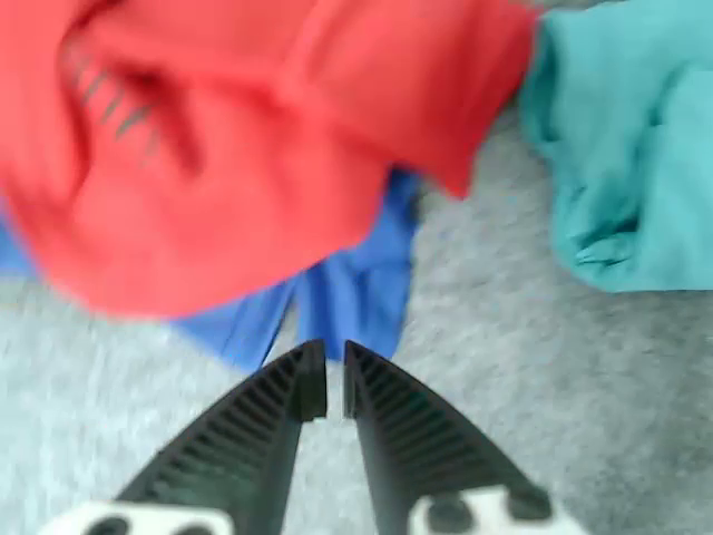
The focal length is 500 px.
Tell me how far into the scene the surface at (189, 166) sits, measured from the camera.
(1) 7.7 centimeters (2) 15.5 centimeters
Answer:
(2)
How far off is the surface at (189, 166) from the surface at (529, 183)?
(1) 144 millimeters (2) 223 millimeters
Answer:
(1)
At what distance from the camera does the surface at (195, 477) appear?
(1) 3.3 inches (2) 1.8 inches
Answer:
(1)
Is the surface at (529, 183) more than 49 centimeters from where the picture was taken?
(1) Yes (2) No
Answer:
(2)
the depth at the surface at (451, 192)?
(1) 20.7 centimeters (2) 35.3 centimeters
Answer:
(1)
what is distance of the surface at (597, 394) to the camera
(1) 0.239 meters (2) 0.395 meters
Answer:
(1)
